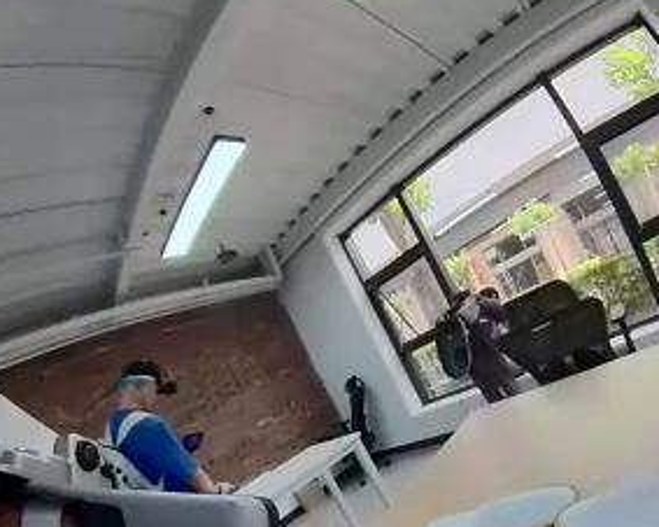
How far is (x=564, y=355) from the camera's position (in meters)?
1.306

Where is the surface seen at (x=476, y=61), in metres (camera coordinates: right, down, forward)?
(0.996, -1.591, 2.481)

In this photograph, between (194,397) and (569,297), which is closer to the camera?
(569,297)

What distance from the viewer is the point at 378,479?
169.3 cm

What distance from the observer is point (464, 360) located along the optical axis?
7.268 ft

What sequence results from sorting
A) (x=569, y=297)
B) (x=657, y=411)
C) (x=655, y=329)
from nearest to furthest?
(x=657, y=411) < (x=569, y=297) < (x=655, y=329)

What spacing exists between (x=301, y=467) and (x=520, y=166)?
111.67 inches

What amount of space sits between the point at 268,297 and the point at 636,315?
398.1 centimetres

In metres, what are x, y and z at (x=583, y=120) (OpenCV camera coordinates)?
(1.850, -1.255, 2.303)

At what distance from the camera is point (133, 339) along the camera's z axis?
3.344m

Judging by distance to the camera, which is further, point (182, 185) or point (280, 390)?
point (280, 390)

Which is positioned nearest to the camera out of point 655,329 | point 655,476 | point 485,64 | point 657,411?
point 655,476

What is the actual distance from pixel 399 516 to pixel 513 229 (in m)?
2.821

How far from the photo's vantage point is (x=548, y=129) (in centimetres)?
254.2

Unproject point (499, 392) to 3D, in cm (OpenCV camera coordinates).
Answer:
(120.0, 89.7, 217.3)

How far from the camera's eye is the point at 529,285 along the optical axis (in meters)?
2.748

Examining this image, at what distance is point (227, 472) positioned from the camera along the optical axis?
9.985 ft

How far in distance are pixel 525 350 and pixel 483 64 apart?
7.269 ft

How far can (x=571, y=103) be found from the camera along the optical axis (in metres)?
2.357

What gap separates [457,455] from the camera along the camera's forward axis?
737mm

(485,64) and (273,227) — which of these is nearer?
(485,64)

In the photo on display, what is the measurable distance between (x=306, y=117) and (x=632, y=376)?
2.618m

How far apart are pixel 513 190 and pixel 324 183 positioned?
5.854ft
